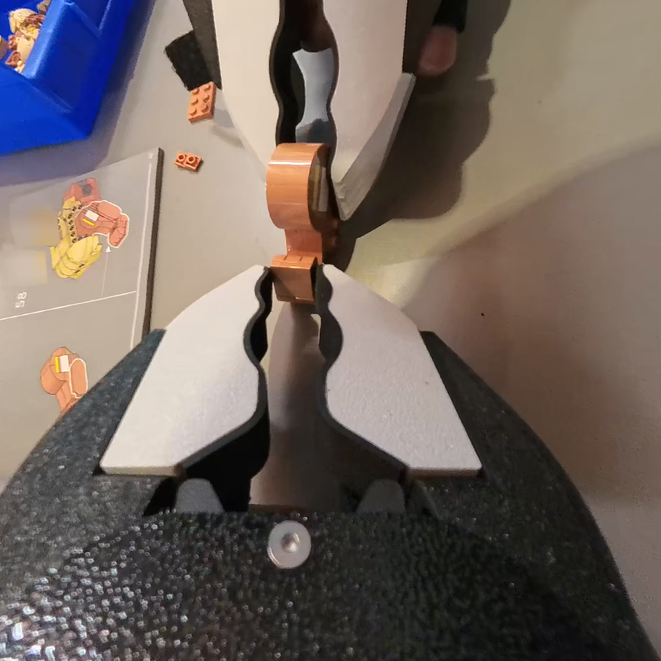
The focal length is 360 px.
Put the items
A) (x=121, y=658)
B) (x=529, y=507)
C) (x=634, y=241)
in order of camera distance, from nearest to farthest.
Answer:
(x=121, y=658), (x=529, y=507), (x=634, y=241)

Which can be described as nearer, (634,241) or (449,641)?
(449,641)

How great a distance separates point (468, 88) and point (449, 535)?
18.0cm

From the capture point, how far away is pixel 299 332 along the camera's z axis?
0.156 metres

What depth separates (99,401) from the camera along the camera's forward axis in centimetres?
7.1

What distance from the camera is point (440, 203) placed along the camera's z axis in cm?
15.2

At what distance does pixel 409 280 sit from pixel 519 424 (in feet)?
0.270

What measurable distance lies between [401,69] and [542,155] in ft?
0.237

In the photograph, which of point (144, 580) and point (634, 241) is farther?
point (634, 241)

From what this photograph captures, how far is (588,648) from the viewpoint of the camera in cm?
4.7

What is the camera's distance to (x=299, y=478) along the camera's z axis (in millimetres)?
143

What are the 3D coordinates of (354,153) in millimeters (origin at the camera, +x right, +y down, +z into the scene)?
(8, -64, 125)

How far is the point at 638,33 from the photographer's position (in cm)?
14.6

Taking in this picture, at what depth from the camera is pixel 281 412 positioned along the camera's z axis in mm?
150

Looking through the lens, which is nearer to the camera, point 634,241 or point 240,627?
point 240,627

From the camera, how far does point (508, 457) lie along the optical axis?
0.070 m

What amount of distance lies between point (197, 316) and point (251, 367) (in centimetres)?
2.6

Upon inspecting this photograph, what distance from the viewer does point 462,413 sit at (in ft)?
0.253

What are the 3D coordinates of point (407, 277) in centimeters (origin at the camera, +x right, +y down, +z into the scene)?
(3.0, -2.3, 14.9)

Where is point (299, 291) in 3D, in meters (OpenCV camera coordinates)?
(-0.013, -0.016, 0.142)

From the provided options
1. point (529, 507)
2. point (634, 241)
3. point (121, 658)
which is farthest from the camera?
point (634, 241)

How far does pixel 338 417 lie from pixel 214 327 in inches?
1.62

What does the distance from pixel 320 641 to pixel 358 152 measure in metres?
0.128
